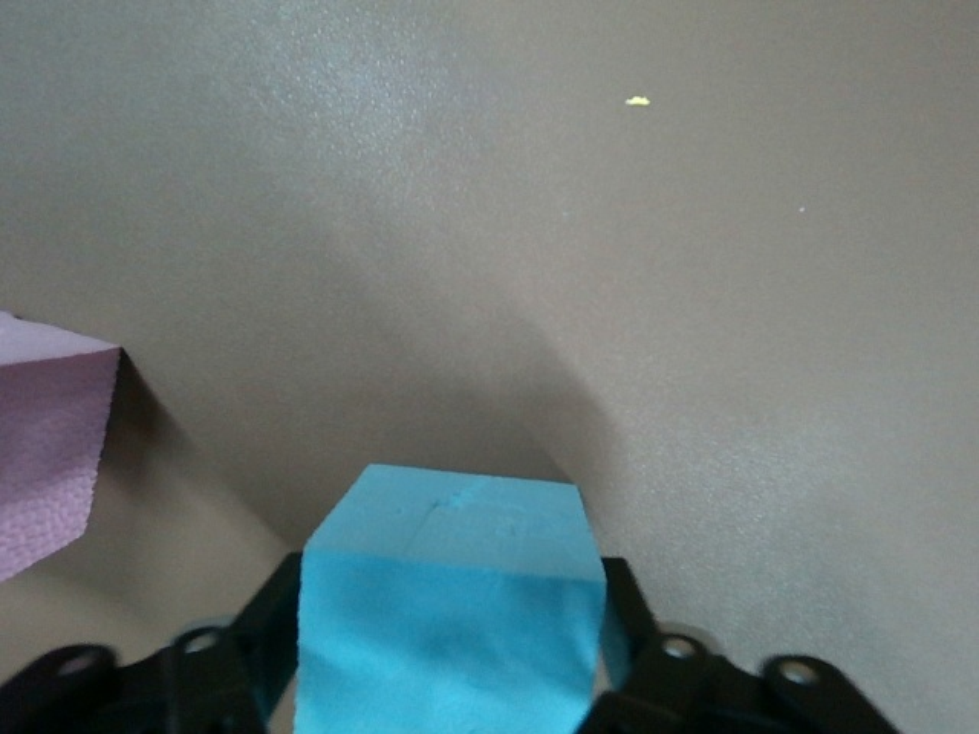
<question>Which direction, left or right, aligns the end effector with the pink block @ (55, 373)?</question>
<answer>Left.</answer>
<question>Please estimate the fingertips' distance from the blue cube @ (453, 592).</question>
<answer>About 5.2 centimeters.</answer>
